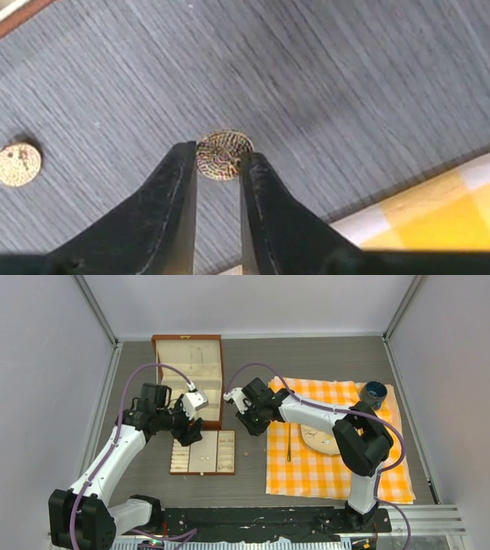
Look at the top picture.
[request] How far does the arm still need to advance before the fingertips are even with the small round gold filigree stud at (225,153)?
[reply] 7 millimetres
